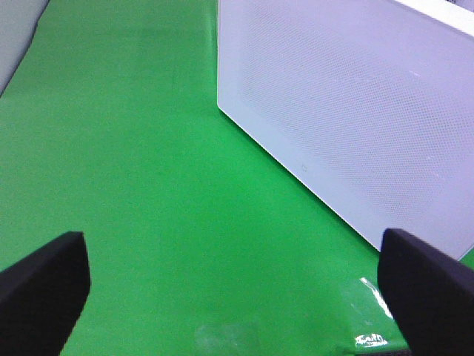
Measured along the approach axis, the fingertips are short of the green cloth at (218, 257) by 21 cm.
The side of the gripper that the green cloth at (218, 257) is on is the left.
